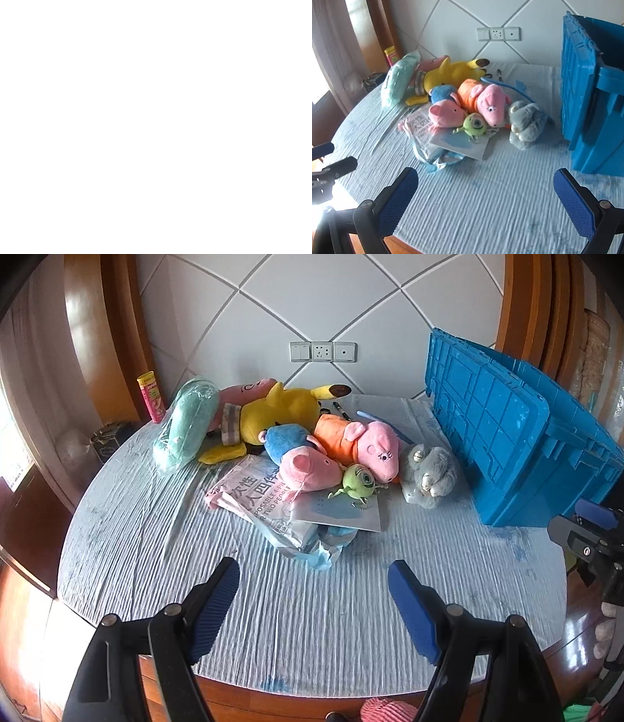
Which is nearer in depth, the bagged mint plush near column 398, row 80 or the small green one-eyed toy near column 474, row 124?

small green one-eyed toy

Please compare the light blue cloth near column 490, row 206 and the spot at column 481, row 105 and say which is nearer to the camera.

light blue cloth near column 490, row 206

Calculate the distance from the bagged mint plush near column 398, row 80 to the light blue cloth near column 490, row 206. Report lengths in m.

0.544

